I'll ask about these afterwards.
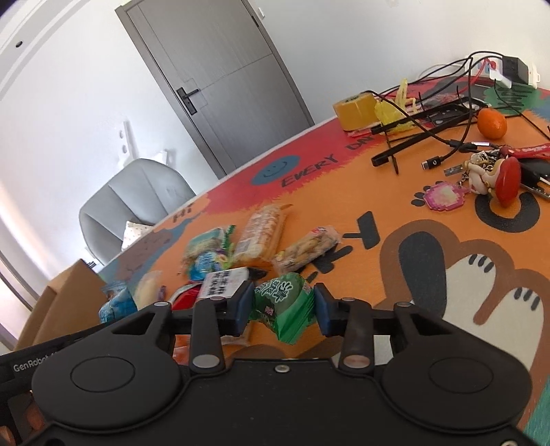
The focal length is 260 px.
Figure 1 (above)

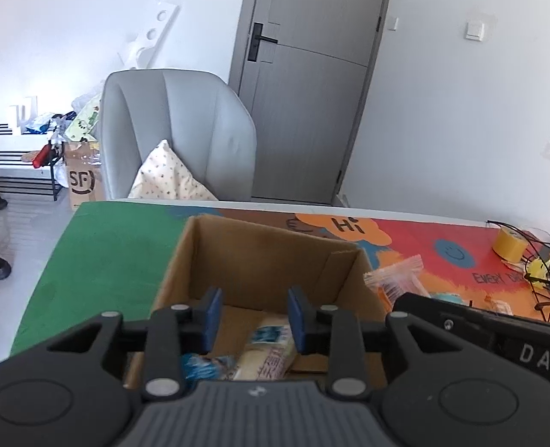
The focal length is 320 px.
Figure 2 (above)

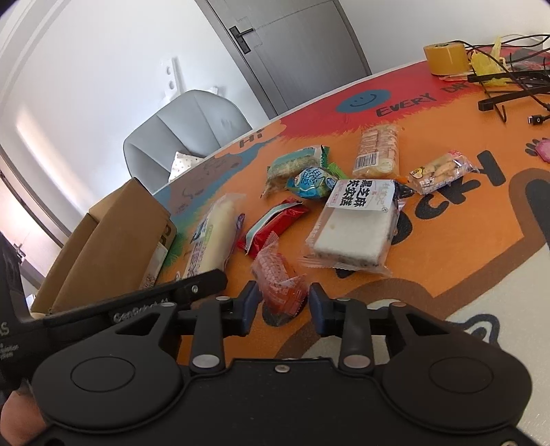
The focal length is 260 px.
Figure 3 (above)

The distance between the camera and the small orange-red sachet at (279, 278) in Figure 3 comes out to 0.14 m.
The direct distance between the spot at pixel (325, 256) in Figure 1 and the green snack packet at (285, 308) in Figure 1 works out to 0.12 m.
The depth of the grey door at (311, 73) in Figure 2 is 1.77 m.
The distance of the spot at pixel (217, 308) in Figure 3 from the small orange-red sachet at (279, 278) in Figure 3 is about 0.06 m.
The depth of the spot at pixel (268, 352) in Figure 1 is 0.18 m.
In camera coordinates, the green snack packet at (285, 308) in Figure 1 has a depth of 0.12 m.
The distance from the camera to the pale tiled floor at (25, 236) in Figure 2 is 1.29 m.
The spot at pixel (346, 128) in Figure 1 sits 0.43 m from the camera.
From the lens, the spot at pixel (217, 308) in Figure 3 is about 0.09 m away.
